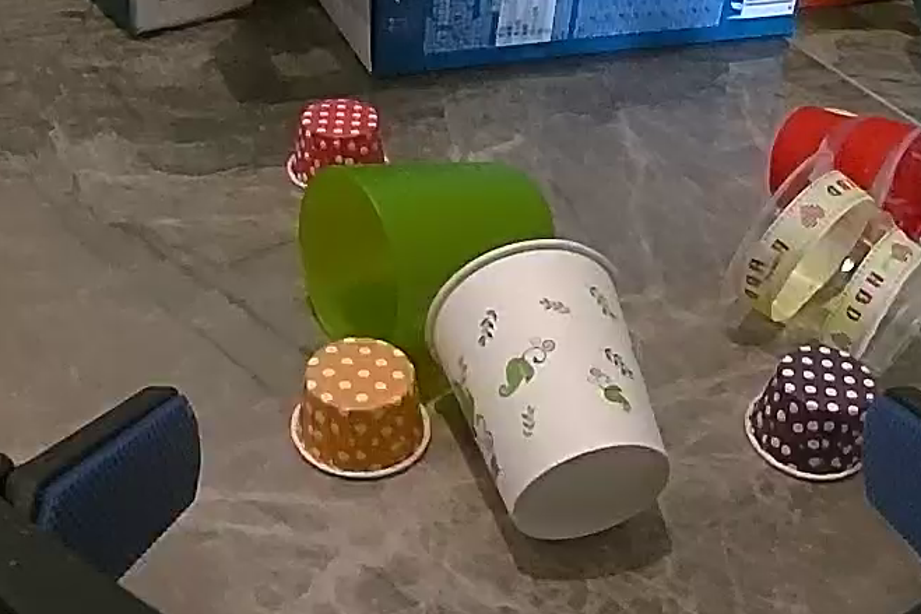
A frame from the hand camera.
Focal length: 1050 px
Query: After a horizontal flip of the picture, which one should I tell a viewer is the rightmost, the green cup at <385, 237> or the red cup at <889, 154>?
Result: the green cup
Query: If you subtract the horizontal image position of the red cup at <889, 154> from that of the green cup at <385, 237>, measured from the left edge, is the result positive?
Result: no
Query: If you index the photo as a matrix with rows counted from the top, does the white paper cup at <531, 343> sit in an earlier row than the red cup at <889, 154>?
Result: no
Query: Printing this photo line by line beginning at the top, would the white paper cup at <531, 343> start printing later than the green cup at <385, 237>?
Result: yes
